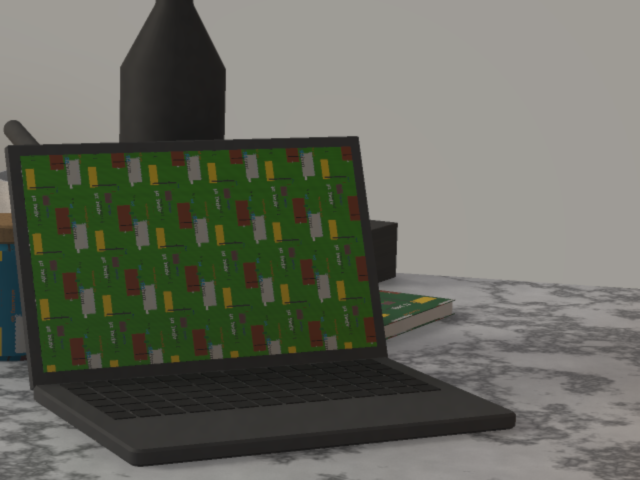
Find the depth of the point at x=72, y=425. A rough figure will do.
1.5 meters

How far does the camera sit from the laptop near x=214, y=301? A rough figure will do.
1.6 meters

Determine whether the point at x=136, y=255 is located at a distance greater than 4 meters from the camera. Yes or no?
no

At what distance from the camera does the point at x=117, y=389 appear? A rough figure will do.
1.5 meters

